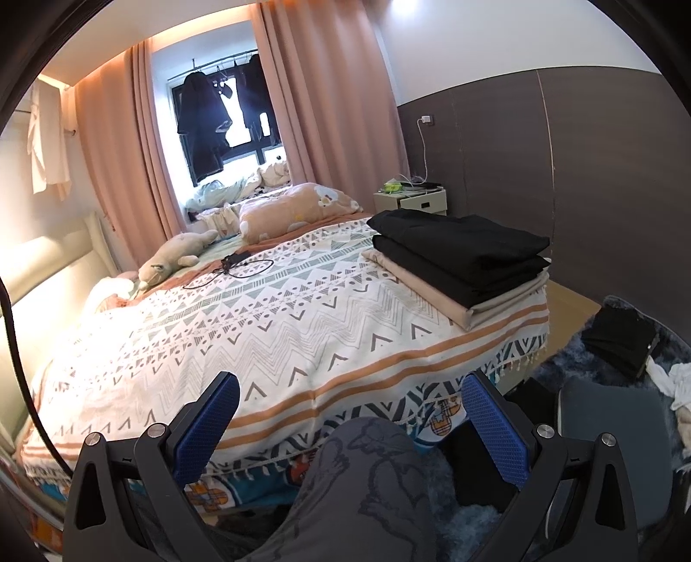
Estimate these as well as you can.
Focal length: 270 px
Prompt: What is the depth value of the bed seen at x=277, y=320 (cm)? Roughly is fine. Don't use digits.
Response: fifty-eight centimetres

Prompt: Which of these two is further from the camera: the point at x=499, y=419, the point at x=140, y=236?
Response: the point at x=140, y=236

